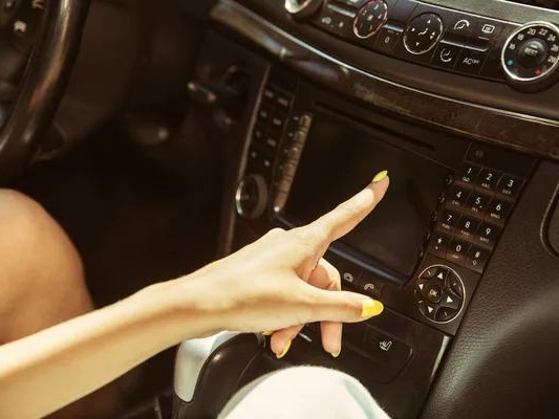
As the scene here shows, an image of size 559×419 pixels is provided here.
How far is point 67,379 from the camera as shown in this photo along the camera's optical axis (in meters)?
0.50

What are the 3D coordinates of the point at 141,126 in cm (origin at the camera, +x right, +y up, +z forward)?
(-25, 15, 113)

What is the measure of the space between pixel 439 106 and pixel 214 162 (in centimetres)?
49

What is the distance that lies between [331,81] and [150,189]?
0.56 m

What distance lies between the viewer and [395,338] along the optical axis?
71 cm

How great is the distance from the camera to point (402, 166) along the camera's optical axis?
2.25ft

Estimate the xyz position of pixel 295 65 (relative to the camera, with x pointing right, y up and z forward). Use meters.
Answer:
(0.02, 0.17, 0.74)

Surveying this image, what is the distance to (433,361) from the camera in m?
0.69

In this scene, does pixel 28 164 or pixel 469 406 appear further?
pixel 28 164

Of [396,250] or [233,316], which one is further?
[396,250]

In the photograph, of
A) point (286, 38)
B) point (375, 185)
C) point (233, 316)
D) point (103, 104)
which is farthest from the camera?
point (103, 104)

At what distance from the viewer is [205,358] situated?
0.64 metres

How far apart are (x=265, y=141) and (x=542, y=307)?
0.38m

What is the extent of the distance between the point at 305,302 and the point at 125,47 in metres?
0.60

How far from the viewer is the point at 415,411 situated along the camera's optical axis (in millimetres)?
723

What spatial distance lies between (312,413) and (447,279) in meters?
0.21

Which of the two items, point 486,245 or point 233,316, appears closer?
point 233,316

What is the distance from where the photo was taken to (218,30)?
2.90 ft

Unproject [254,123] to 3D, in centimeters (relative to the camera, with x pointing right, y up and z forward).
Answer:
(-3, 11, 83)

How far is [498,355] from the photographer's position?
0.65 meters

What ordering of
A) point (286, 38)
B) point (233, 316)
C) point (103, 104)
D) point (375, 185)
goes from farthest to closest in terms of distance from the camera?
point (103, 104), point (286, 38), point (375, 185), point (233, 316)

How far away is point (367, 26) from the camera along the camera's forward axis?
675 mm

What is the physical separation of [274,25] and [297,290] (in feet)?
1.27
